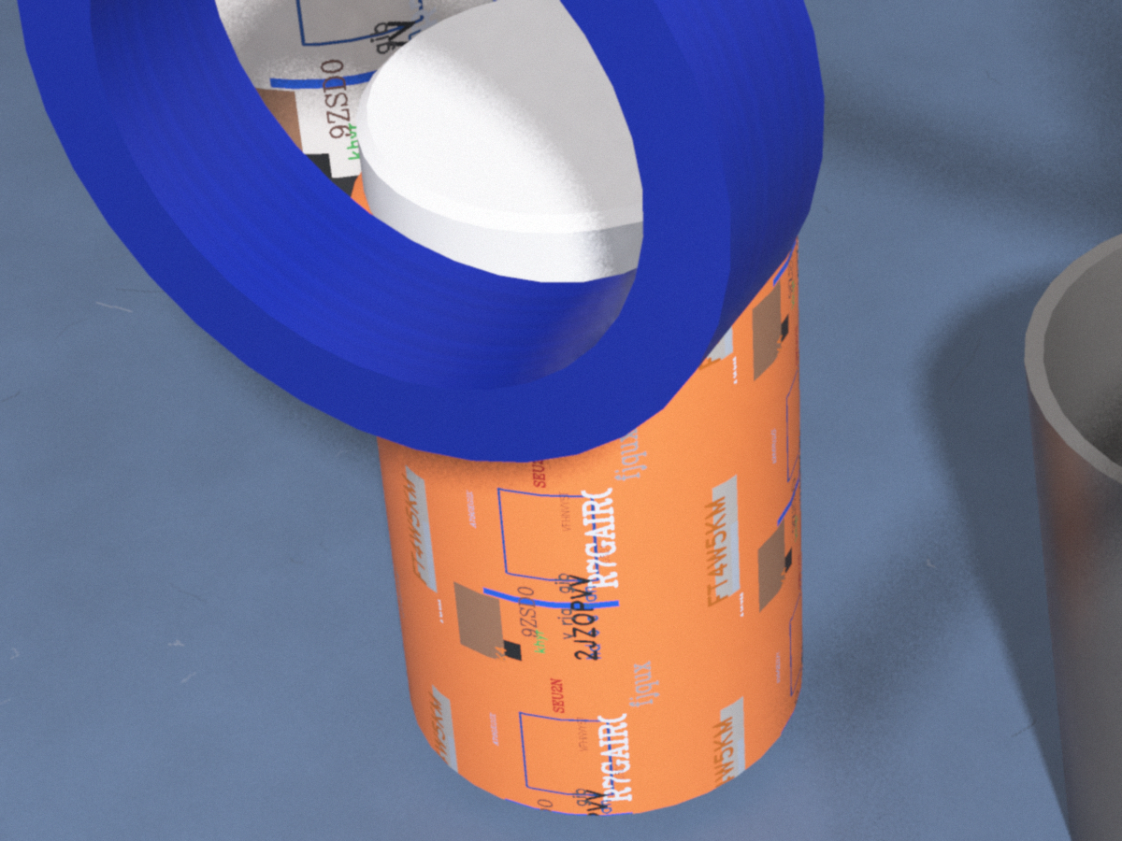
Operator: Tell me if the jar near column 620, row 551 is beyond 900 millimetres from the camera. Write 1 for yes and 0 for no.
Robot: 0
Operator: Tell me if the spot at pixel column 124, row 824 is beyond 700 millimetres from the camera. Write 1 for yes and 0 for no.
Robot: 0
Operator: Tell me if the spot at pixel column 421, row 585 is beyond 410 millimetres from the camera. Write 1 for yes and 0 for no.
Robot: 1
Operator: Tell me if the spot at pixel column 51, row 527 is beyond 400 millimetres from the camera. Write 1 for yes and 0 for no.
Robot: 1
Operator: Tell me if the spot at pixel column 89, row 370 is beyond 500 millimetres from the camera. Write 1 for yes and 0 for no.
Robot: 1
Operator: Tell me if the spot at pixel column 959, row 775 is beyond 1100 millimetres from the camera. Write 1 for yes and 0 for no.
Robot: 0
